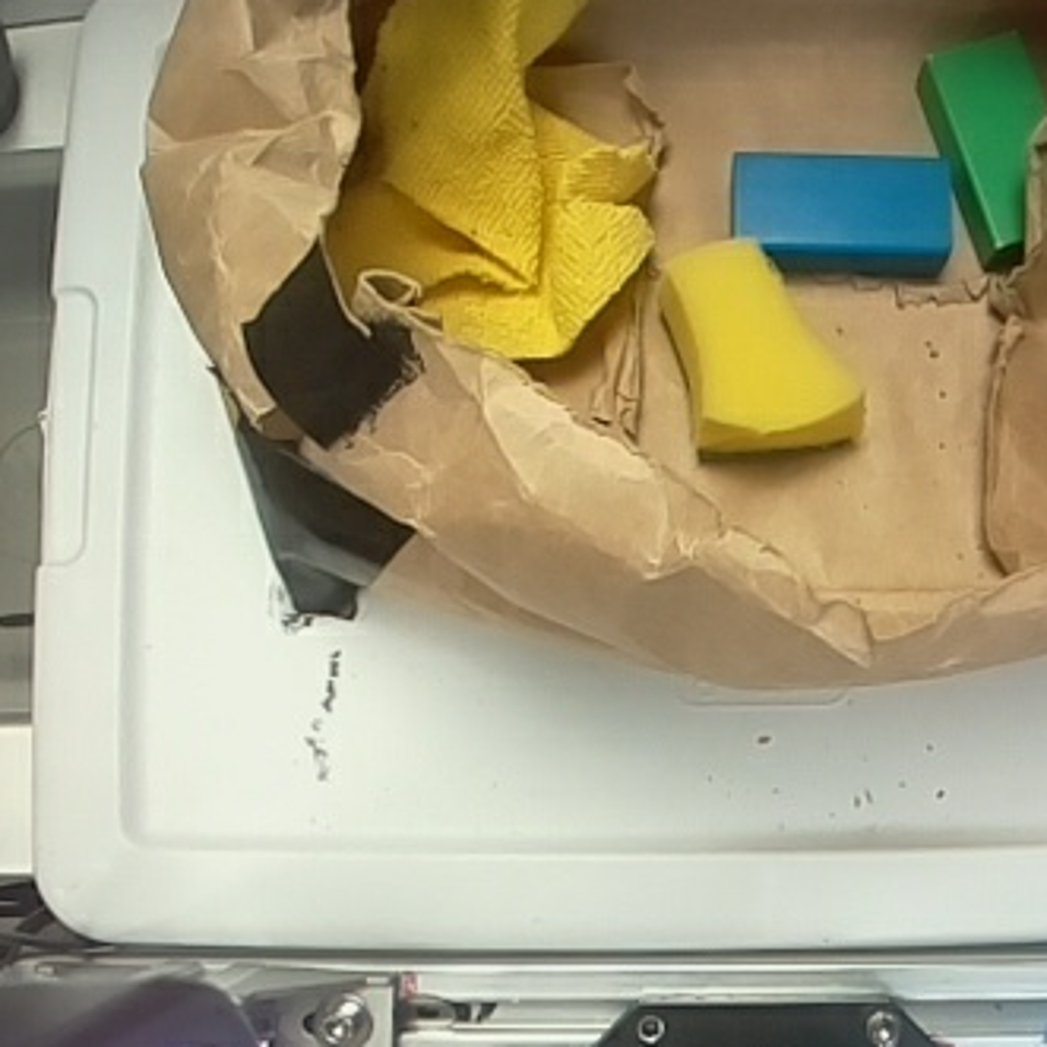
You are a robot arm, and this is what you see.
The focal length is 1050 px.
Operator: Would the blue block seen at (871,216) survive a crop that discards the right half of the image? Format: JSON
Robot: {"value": "no"}
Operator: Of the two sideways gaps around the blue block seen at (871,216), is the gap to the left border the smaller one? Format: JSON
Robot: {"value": "no"}
